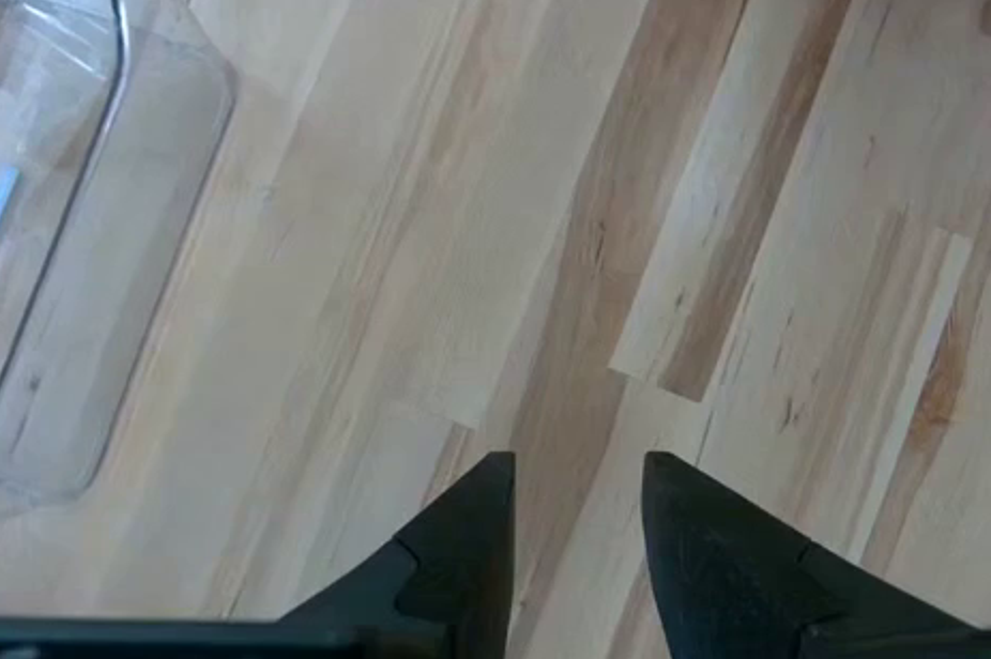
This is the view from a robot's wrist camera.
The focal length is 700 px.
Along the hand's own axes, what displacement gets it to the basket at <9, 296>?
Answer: Left by 25.7 cm; down by 2.5 cm; forward by 22.2 cm
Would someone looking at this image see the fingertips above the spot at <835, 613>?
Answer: Yes
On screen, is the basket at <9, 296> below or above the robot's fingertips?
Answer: Above
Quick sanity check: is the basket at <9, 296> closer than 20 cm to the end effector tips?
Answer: No
